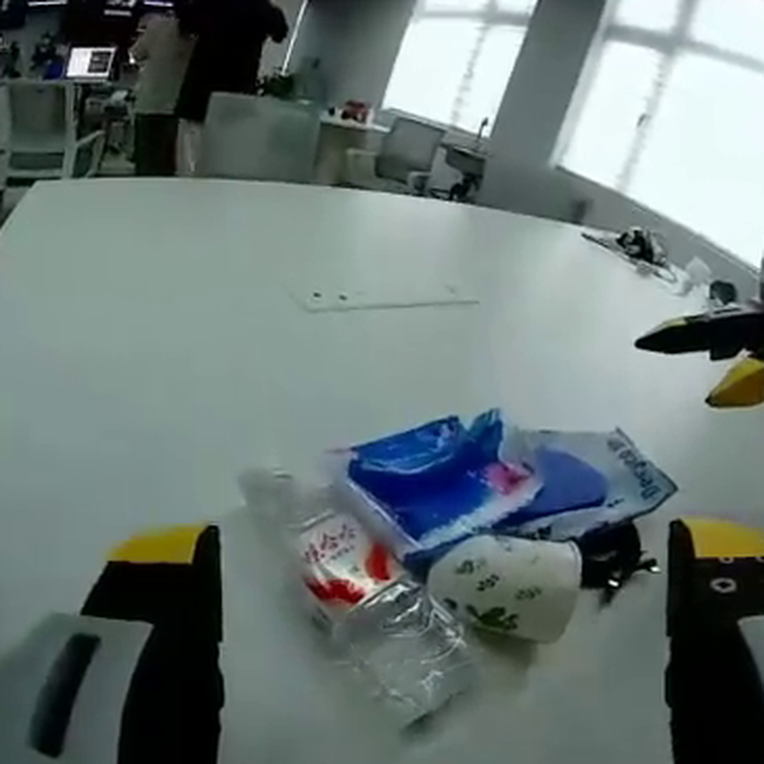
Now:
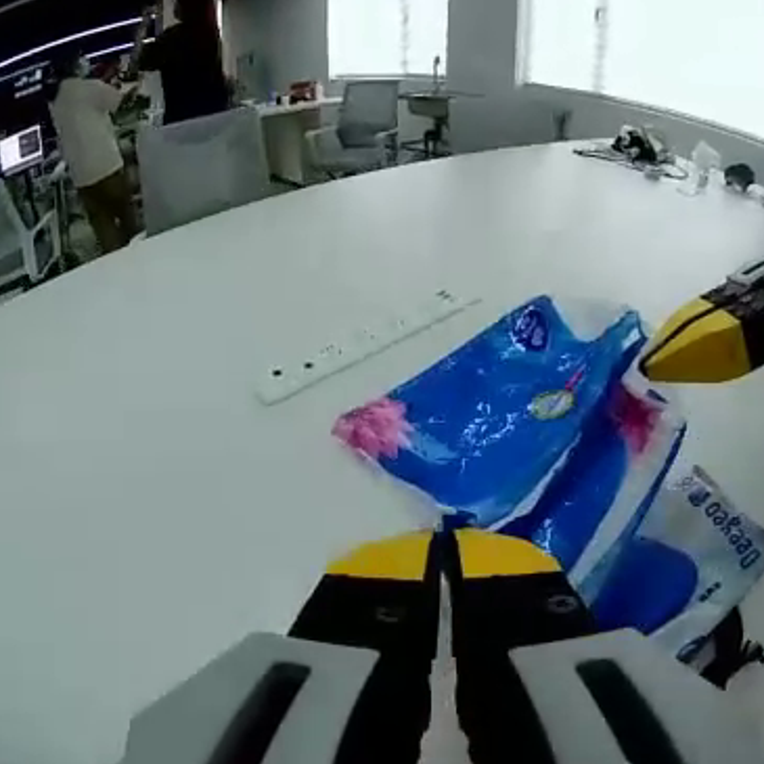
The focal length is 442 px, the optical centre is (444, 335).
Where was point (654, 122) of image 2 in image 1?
[660, 228]
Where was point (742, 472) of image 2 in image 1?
[653, 461]
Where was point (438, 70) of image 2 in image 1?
[483, 131]
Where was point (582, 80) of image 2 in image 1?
[609, 177]
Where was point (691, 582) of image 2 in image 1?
[602, 492]
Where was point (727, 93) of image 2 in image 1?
[736, 220]
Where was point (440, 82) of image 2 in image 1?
[481, 143]
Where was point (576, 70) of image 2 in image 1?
[607, 166]
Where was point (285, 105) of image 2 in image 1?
[336, 118]
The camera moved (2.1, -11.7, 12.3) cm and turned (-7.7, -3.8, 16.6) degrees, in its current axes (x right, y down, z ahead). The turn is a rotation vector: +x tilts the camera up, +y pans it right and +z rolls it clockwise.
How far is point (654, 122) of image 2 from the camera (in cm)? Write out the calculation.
Same point in image 1: (660, 228)
Lens distortion: too large to triangulate
Depth by eye ≈ 202.8 cm
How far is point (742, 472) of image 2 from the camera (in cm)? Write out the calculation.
Same point in image 1: (653, 461)
Lens distortion: too large to triangulate
Depth by eye ≈ 31.8 cm
